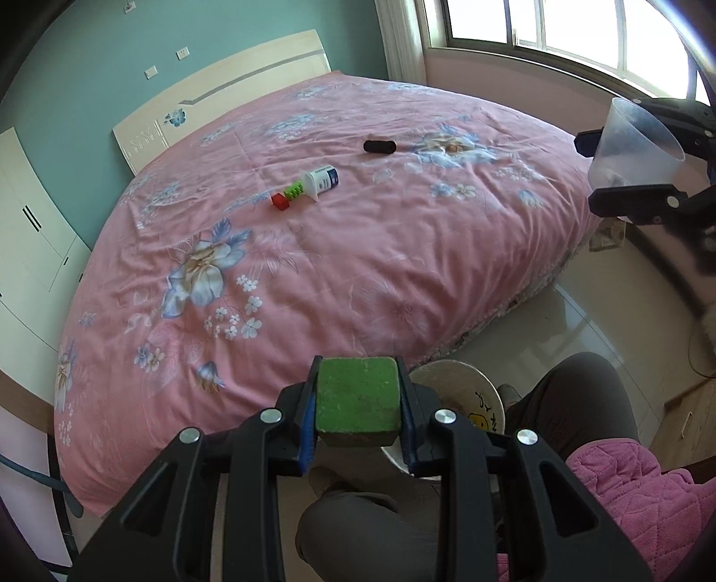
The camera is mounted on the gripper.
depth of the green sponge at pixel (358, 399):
90 millimetres
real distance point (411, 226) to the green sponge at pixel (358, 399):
362 millimetres
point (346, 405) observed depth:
89 millimetres
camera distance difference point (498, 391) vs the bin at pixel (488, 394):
205 millimetres
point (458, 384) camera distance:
593 millimetres
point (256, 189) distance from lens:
607 millimetres
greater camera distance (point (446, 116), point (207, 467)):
point (446, 116)
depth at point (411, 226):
412 millimetres
